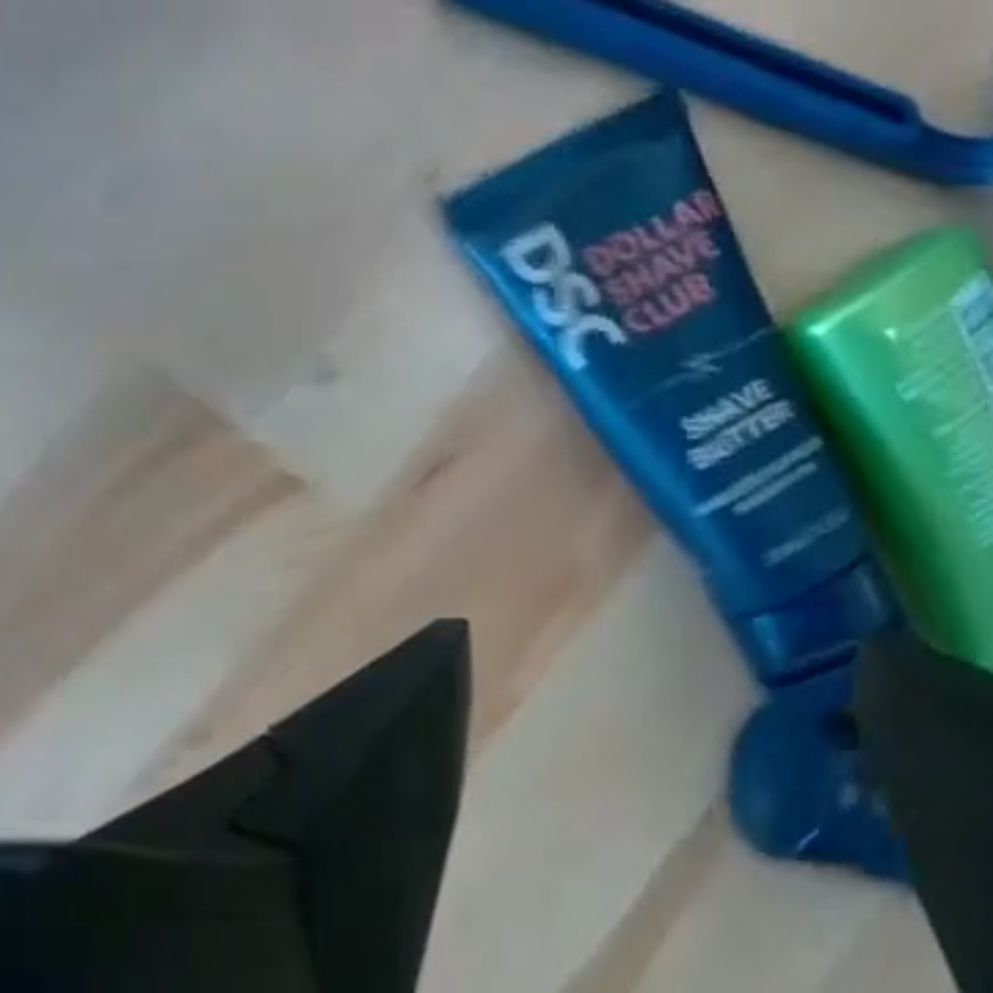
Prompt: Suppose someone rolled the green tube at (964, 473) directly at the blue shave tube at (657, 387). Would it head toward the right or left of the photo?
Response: left

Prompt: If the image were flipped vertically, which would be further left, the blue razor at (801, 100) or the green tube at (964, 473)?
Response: the blue razor

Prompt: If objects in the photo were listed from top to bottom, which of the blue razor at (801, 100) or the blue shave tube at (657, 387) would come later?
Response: the blue shave tube

